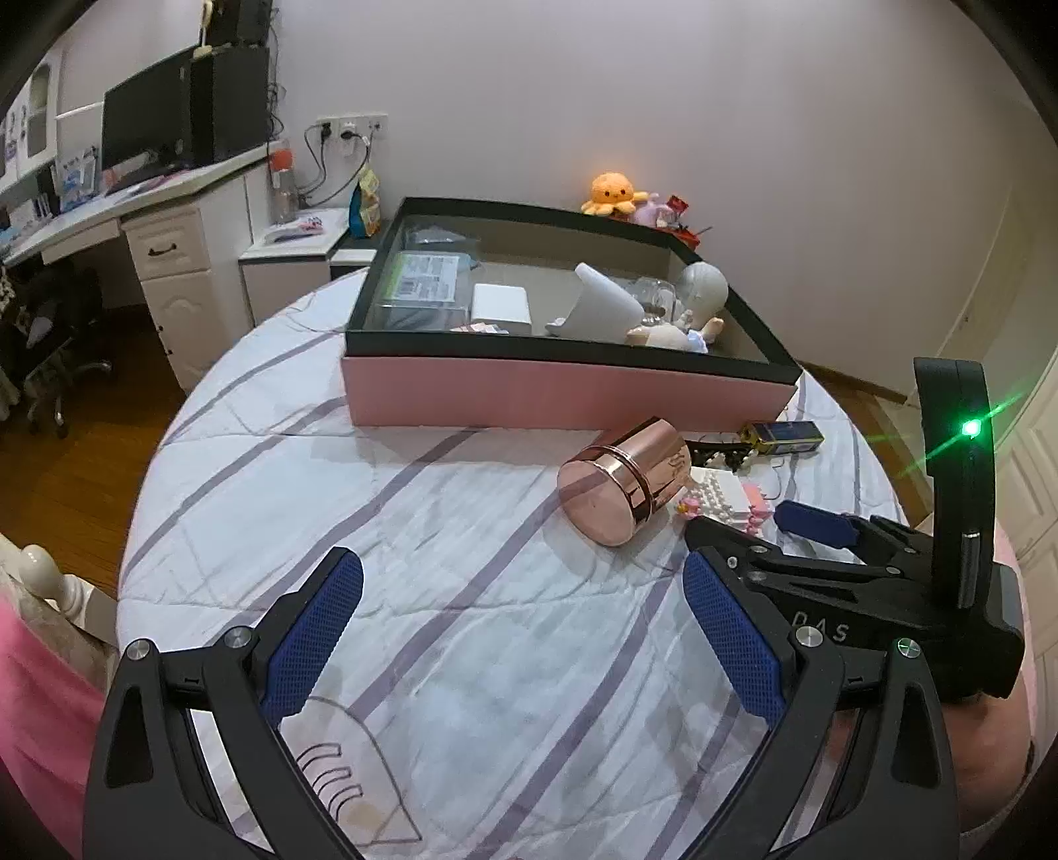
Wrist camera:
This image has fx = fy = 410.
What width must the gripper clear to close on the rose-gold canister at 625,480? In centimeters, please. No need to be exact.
4 centimeters.
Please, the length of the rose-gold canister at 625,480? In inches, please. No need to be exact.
3 inches.
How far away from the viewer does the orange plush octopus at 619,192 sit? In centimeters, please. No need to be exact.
107 centimeters.
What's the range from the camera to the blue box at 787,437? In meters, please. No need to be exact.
0.25 meters.
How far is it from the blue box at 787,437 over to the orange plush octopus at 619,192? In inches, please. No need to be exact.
44 inches.
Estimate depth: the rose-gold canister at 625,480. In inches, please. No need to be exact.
6 inches.
